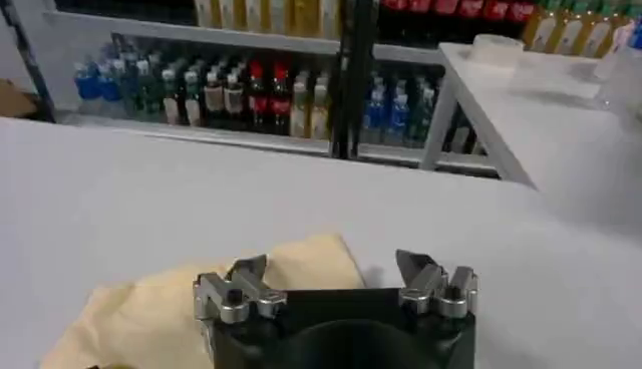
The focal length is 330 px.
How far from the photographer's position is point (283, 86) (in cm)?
106.4

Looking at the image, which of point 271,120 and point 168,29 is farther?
point 271,120

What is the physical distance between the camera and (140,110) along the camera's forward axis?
1.136 m

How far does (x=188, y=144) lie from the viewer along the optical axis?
0.336 meters

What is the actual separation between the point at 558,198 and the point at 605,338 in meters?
0.157

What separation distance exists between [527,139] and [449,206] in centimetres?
21.3

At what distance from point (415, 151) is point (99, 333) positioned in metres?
1.068

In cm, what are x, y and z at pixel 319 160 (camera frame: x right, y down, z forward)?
(-0.5, -3.0, 33.3)

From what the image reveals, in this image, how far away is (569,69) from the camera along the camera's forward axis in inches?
28.00

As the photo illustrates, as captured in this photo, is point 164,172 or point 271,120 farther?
point 271,120

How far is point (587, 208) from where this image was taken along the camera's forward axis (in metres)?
0.315

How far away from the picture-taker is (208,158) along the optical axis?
1.051 ft

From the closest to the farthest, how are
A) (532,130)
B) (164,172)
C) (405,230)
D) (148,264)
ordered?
(148,264), (405,230), (164,172), (532,130)

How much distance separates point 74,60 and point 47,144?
1.076 meters

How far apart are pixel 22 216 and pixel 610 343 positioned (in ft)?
1.340

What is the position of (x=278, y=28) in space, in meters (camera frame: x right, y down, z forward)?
(-0.137, -0.478, 0.973)

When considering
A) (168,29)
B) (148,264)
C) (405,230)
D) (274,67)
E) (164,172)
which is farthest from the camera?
(274,67)

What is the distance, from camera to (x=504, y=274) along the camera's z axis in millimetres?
239

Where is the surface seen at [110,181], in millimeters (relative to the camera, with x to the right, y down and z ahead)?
(-183, -8, 282)

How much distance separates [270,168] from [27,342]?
203 mm

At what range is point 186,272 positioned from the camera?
21.6cm

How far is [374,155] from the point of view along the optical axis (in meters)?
1.109

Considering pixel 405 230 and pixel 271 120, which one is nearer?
pixel 405 230
